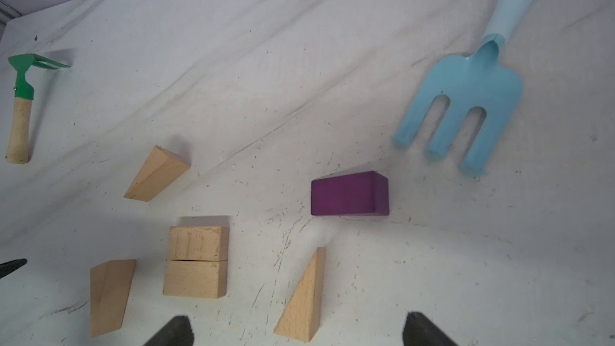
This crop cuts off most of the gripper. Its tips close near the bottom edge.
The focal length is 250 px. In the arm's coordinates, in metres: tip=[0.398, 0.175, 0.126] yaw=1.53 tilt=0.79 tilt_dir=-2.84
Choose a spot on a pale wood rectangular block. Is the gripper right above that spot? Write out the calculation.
Pale wood rectangular block: at (193, 278)
Where the gripper would land: (339, 295)
Error right in the picture: about -0.129 m
Error up in the picture: about 0.009 m
Picture right, in the arm's axes = (cos(yaw), sin(yaw)) = (cos(1.53), sin(1.53)) = (0.041, 0.999)
Picture up, in the arm's axes = (-sin(yaw), cos(yaw)) = (-0.999, 0.041)
Move = error right * picture right + error up * picture up = -0.129 * (0.041, 0.999) + 0.009 * (-0.999, 0.041) = (-0.014, -0.129) m
Goal = tip + move = (0.398, 0.175) + (-0.014, -0.129) = (0.384, 0.046) m
Length of the move = sqrt((-0.014)^2 + (-0.129)^2) = 0.130 m
Lined up (within 0.02 m)? 0.130 >= 0.02, so no
